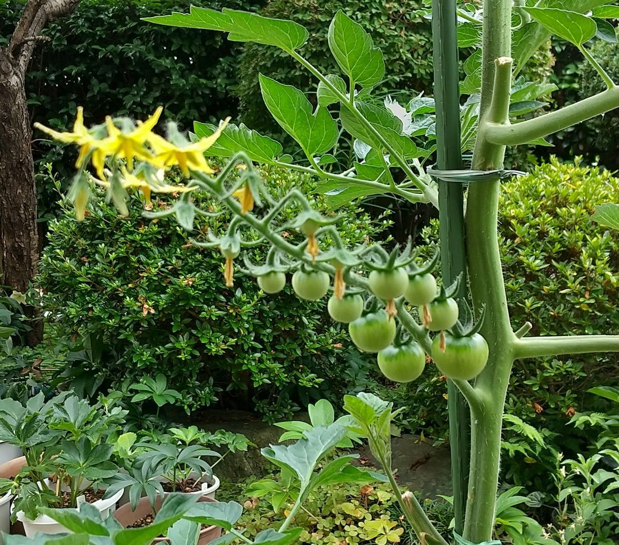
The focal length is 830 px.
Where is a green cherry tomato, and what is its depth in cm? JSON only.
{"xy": [460, 356], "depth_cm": 35.2}
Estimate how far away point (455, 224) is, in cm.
44.2
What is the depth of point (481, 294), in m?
0.435
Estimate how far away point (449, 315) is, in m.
0.342
